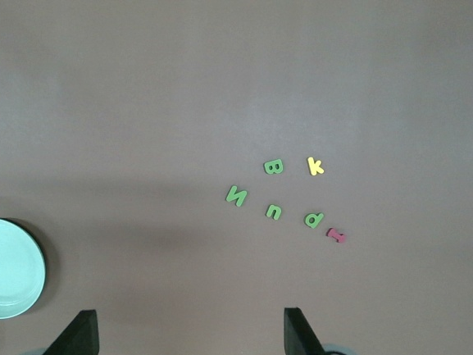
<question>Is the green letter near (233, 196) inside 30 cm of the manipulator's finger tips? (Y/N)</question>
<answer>N.</answer>
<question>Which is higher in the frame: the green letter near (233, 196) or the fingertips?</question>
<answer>The green letter near (233, 196).</answer>
